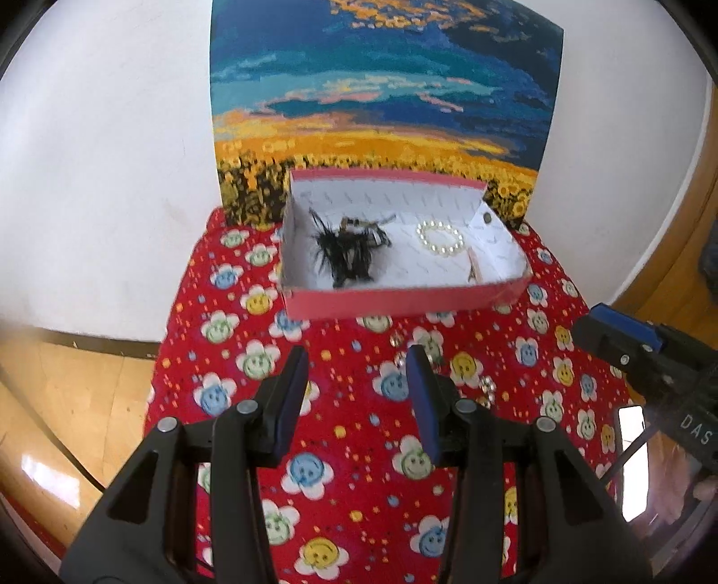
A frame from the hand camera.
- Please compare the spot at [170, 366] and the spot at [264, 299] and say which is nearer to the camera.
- The spot at [170, 366].
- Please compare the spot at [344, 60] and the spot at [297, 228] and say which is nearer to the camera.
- The spot at [344, 60].
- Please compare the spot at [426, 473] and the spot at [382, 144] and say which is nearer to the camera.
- The spot at [426, 473].
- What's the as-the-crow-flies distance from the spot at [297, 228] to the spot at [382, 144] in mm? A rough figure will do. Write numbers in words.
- One hundred sixty millimetres.
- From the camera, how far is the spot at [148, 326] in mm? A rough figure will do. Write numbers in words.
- Six hundred five millimetres.
